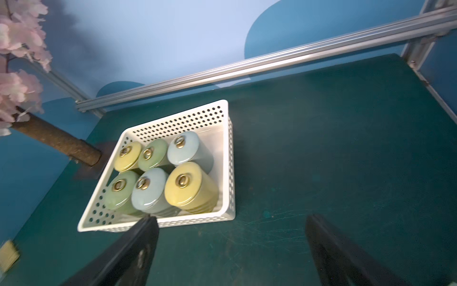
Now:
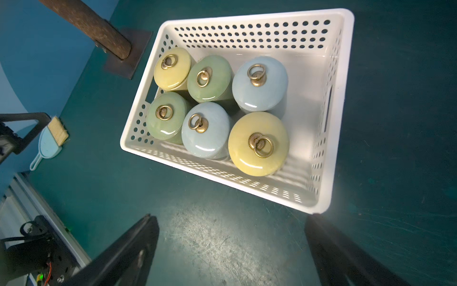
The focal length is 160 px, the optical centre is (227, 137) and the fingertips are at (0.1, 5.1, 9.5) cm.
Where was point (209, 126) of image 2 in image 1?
[151, 182]
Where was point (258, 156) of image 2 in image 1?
[180, 188]
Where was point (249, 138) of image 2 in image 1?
[175, 180]
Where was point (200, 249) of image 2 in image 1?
out of view
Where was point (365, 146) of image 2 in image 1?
[263, 168]
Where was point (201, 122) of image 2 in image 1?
[145, 181]
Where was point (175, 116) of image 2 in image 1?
[126, 186]
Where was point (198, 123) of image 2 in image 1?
[142, 182]
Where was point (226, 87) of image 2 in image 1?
[164, 155]
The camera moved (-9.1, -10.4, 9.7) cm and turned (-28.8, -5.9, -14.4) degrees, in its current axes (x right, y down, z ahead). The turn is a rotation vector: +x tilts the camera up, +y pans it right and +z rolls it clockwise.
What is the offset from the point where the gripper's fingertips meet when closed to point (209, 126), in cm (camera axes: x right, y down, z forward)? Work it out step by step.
Same point in image 1: (151, 182)
Lens distortion: small, but non-square pixels can throw off triangulation
Estimated depth ≈ 23.3 cm
Right of the camera = (x - centre x) · depth / focal length = (209 - 227) · 23.3 / 160 = -2.6 cm
Down from the camera = (y - centre y) · depth / focal length = (126 - 137) · 23.3 / 160 = -1.6 cm
Offset = (right, down, depth) - fingertips = (-2.6, -1.6, 23.3) - (0.1, 5.1, 9.5) = (-2.7, -6.7, 13.8) cm
Is that point where the fingertips would close? no
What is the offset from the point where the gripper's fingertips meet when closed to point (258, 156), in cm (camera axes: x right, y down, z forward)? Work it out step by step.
Same point in image 1: (180, 188)
Lens distortion: small
Without the rotation = (180, 188) rotated by (28.8, 5.9, 14.4) degrees = (197, 95)
Disparity in x = 197 - 258 = -61 px
Pixels from centre = 197 - 227 = -30 px
Depth = (focal length · move right - pixels from centre · move ahead) / disparity = (160 · (-9.1) - (-30) · 9.7) / (-61) = (-1456 - (-291)) / (-61) = -1165 / (-61) = 19.1 cm
Right of the camera ≈ 3.6 cm
Down from the camera ≈ 2.1 cm
Offset = (right, down, depth) - fingertips = (3.6, 2.1, 19.1) - (0.1, 5.1, 9.5) = (3.5, -3.0, 9.6) cm
Is that point where the fingertips would close? no
